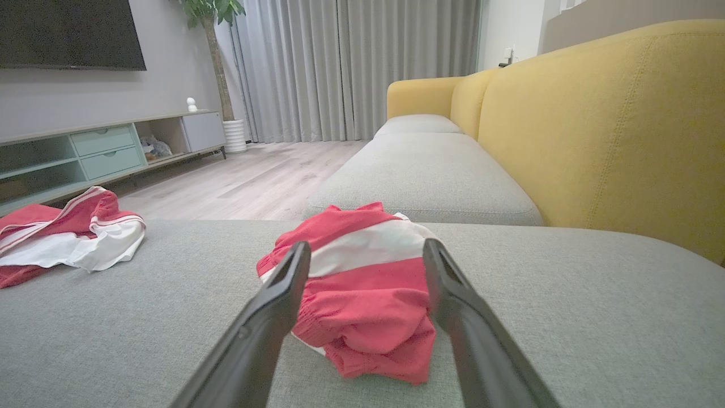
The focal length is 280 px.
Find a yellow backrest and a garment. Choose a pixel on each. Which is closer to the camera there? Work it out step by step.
Yellow backrest: pixel (602, 128), depth ~ 49.4 cm
Garment: pixel (363, 319), depth ~ 17.0 cm
Depths: 17.0 < 49.4
Closer: garment
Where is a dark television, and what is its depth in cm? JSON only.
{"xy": [74, 34], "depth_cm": 175.3}
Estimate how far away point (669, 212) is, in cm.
48.4
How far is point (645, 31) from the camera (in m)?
0.45
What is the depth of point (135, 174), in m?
2.44
